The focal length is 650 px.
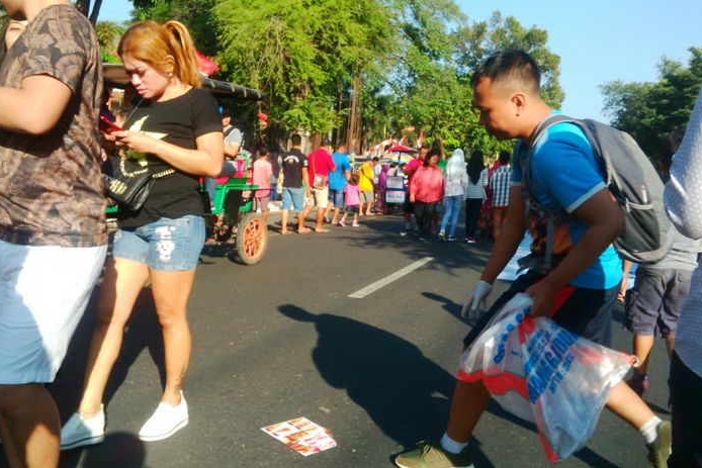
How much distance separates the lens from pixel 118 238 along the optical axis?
2960 mm

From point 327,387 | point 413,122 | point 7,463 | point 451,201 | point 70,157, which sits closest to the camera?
point 70,157

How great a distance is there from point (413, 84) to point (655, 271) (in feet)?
78.5

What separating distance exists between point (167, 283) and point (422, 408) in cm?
164

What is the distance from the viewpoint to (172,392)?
10.2 feet

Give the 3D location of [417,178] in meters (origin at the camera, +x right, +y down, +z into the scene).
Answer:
(1.26, -1.06, 12.46)

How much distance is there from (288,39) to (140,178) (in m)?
18.5

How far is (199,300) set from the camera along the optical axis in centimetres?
608

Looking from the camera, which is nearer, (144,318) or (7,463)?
(7,463)

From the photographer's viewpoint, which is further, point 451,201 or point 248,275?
point 451,201

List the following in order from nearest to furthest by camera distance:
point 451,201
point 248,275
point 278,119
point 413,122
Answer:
point 248,275 < point 451,201 < point 278,119 < point 413,122

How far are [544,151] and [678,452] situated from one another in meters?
1.11

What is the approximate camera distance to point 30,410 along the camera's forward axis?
6.58ft

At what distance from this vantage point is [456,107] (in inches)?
1256

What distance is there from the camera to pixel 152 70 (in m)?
2.78

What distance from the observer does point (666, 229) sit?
2346mm

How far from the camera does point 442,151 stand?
556 inches

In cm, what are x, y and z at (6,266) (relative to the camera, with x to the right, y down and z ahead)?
(-104, 10, 196)

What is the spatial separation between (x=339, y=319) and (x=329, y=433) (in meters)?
2.34

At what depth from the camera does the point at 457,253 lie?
10.8 m

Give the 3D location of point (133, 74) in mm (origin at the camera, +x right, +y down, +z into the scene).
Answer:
(-936, -686, 2795)

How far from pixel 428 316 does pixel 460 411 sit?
10.5ft

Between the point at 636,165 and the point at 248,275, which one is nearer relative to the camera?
the point at 636,165
